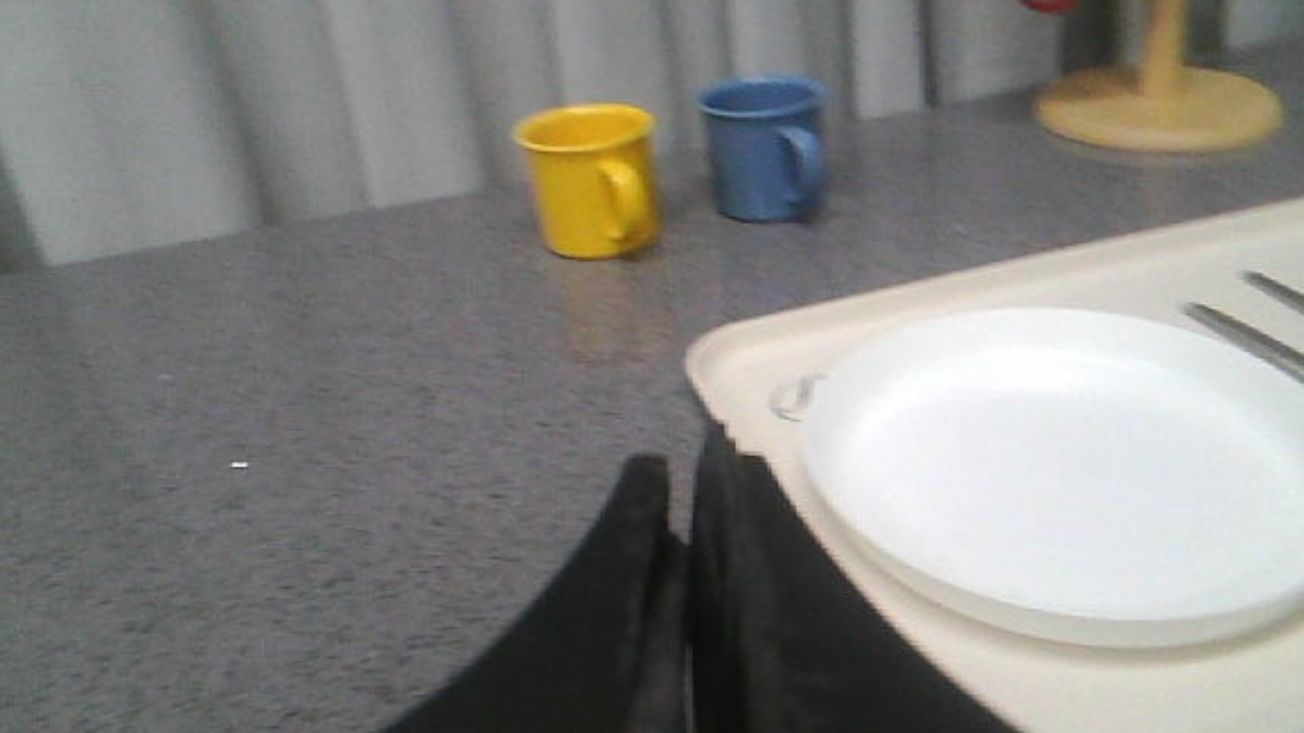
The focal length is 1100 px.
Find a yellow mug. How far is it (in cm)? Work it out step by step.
Pixel: (596, 201)
Edge pixels: (532, 185), (654, 177)
Size in pixels = sqrt((654 - 532)^2 + (185 - 177)^2) = 122 px
Actual size: about 6.7 cm
Depth = focal length * actual size / size in pixels = 1100 * 6.7 / 122 = 60.4 cm
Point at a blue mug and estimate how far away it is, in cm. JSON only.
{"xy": [761, 118], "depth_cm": 60.7}
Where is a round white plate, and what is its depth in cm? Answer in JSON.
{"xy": [1072, 477], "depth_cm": 39.5}
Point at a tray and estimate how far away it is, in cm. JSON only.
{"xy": [1174, 720], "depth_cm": 30.1}
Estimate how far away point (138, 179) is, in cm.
67.8
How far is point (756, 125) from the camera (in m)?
0.61
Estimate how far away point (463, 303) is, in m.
0.58
